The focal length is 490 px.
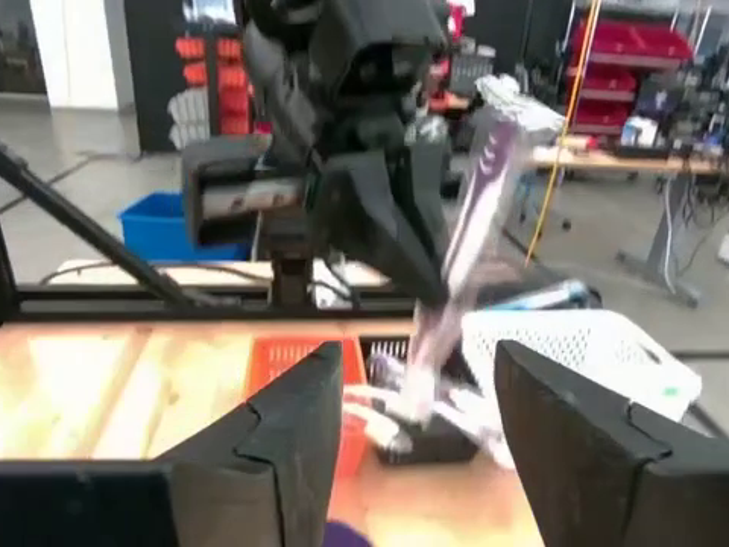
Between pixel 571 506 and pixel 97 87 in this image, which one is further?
pixel 97 87

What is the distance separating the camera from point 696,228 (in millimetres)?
2906

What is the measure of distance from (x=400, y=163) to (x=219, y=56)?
2.45 metres

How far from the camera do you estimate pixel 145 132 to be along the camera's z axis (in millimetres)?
4136

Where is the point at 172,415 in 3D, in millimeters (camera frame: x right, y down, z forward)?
(-190, 140, 484)

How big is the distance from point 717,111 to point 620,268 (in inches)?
43.07

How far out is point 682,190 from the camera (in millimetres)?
2701

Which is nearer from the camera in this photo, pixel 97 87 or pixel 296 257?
pixel 296 257

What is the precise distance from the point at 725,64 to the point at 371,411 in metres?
4.16

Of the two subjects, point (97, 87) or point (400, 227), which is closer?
point (400, 227)

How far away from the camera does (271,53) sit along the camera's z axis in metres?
0.27

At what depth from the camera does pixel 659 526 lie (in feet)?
0.18

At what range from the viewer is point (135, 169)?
4.01 m

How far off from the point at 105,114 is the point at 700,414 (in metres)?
5.67

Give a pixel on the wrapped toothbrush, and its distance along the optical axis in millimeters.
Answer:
(467, 228), 197 millimeters

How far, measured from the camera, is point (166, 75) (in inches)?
155.06

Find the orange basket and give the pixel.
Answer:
(292, 362)

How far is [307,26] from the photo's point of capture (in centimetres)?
25.3

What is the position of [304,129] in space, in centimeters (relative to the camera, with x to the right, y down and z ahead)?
(-2.9, -7.0, 23.9)
